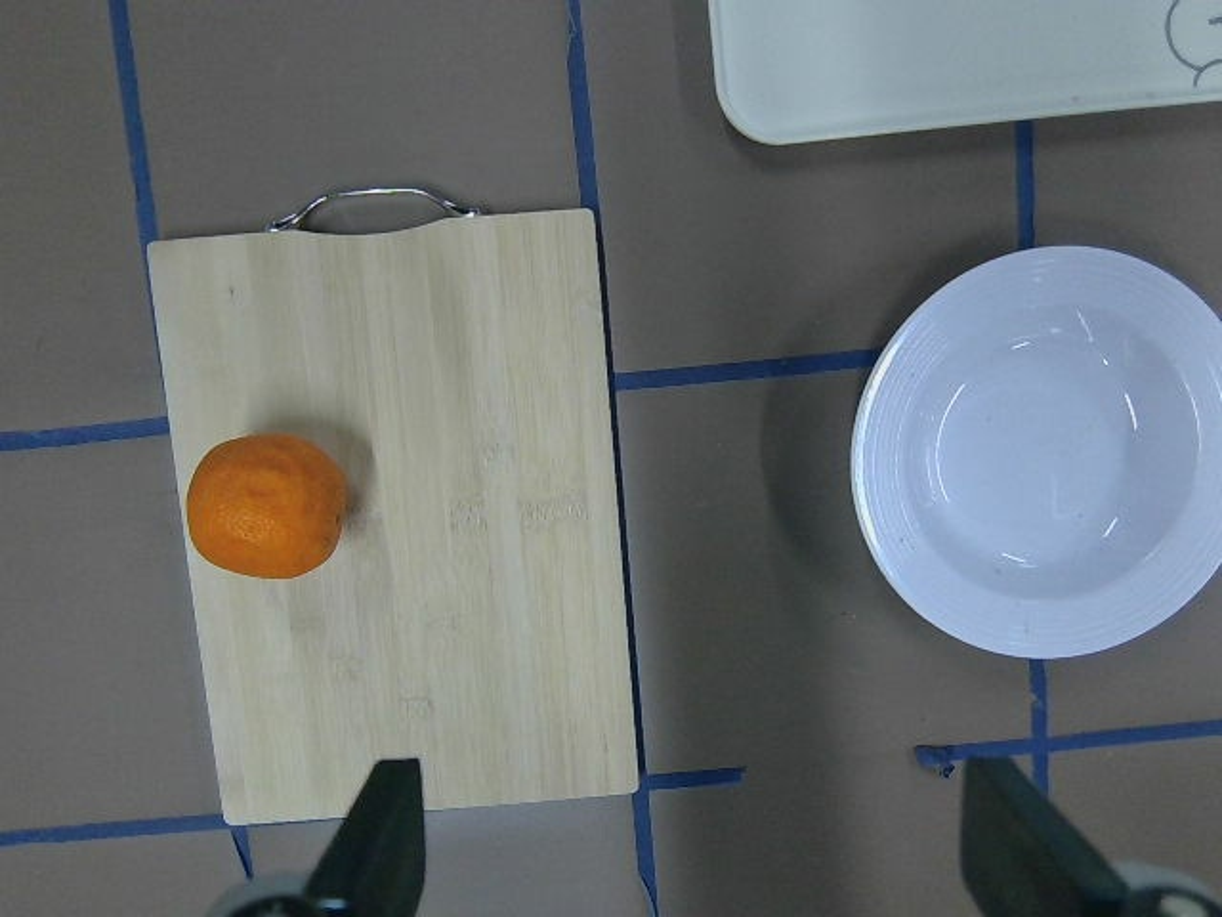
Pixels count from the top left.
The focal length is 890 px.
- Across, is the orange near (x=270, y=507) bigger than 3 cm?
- Yes.
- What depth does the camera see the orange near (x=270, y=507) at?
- 42 cm.
